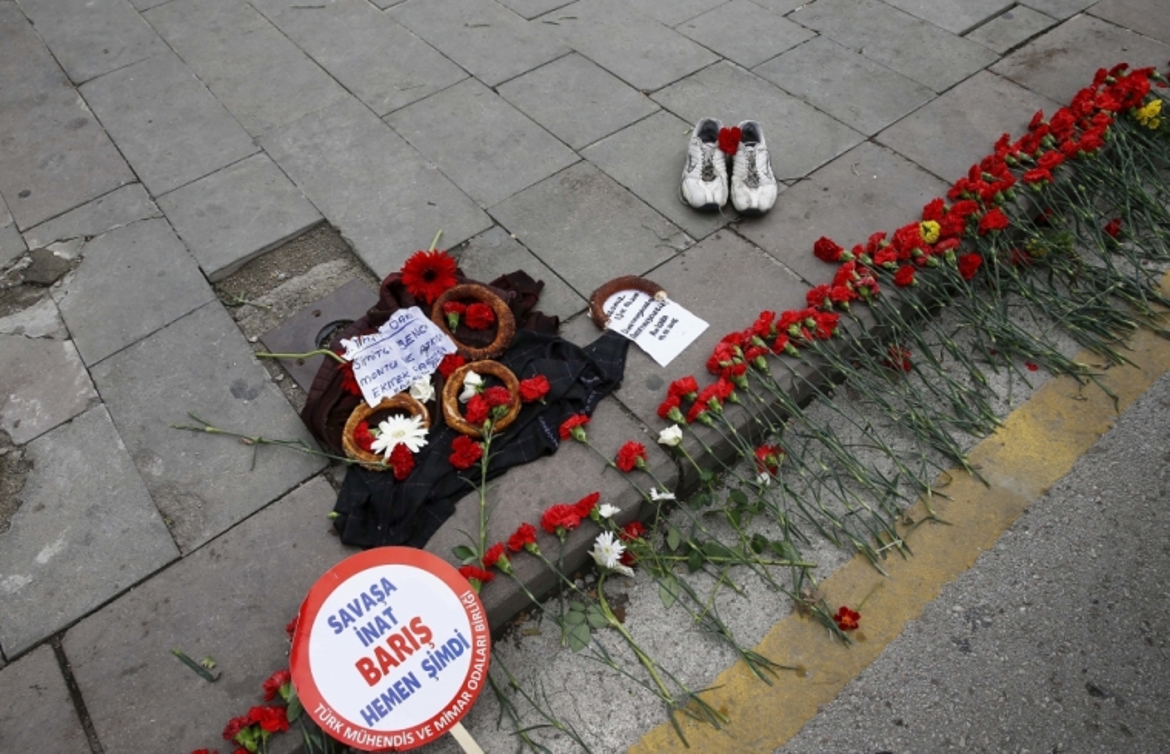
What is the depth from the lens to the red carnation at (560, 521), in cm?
252.1
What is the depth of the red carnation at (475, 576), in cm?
242.4
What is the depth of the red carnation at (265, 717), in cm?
219.1
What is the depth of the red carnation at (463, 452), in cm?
265.4
